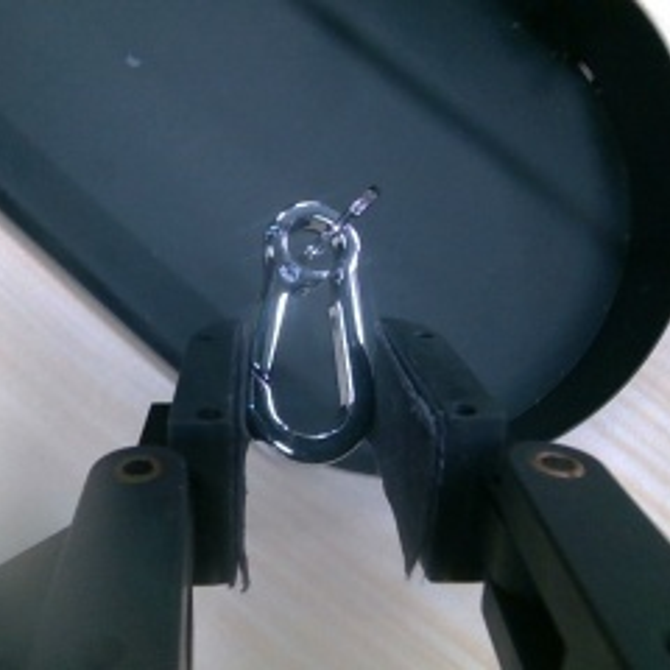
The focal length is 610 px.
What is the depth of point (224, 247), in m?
0.19
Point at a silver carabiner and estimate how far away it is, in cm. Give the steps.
Pixel: (300, 272)
Endpoints: (310, 462), (313, 202)
Span in pixels = √((313 − 310)² + (462 − 202)²) = 260 px
Physical span ≈ 4.5 cm
Distance = focal length × physical span / span in pixels = 610 × 4.5 / 260 = 10.6 cm
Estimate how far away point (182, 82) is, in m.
0.19
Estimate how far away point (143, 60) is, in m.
0.19
